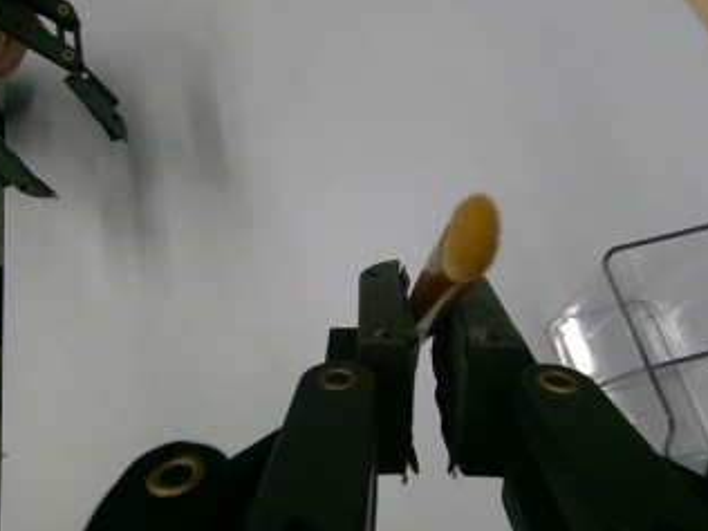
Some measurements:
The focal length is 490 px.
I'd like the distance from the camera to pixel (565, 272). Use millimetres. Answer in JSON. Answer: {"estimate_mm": 278}
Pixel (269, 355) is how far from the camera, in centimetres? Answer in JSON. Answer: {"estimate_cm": 28.7}
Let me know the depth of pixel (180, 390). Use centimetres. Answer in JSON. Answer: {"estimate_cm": 28.7}
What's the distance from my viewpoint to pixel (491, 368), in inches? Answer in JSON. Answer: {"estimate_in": 2.8}
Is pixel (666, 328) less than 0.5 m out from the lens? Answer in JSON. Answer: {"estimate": true}
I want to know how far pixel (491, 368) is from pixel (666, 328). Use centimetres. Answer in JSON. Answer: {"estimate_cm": 23.7}
